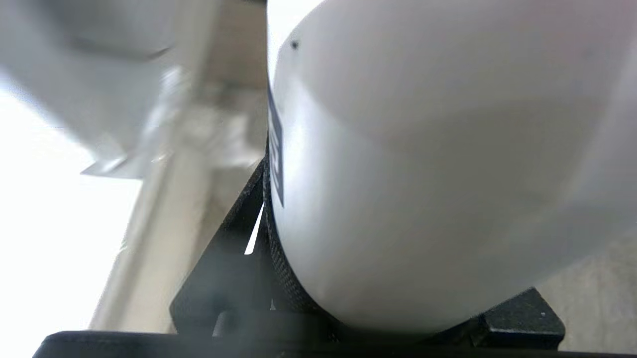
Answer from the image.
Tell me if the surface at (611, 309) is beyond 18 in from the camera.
yes
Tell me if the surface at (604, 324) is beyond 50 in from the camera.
no
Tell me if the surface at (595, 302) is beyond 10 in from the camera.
yes
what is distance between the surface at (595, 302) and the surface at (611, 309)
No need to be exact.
Somewhere around 0.03 m.
